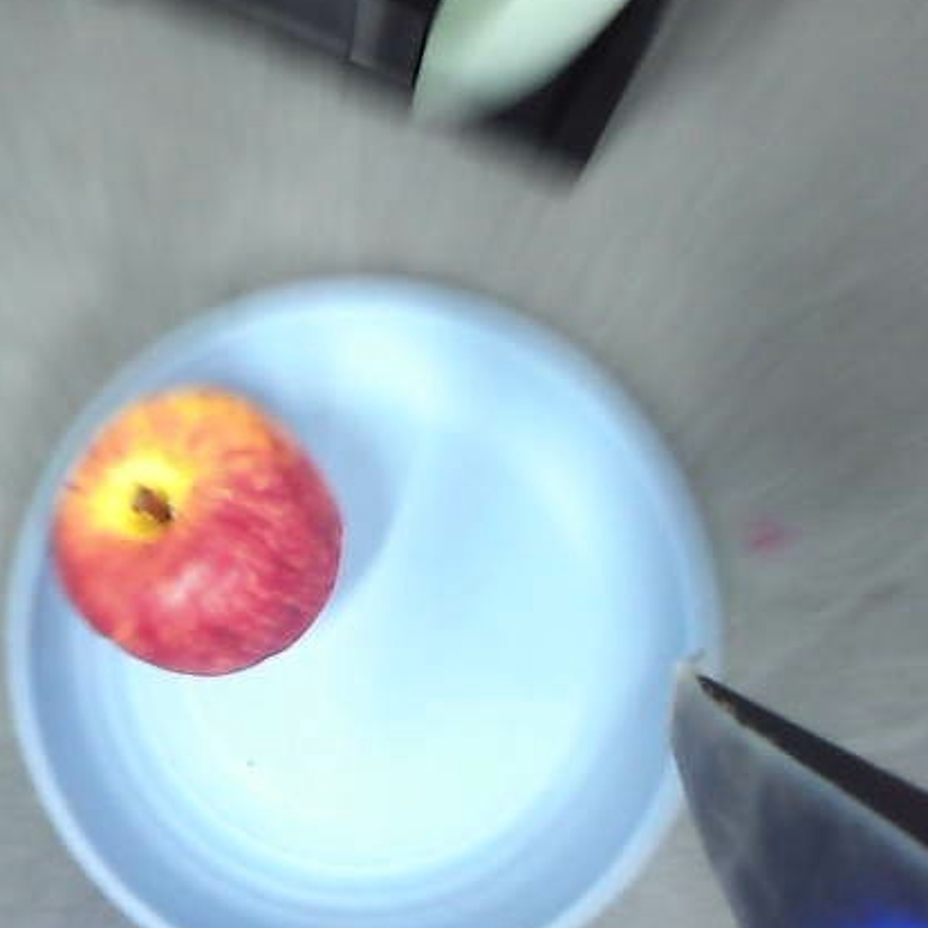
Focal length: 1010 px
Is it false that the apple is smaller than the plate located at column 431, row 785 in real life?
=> No.
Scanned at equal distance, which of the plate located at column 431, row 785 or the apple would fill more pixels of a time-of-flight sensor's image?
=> The plate.
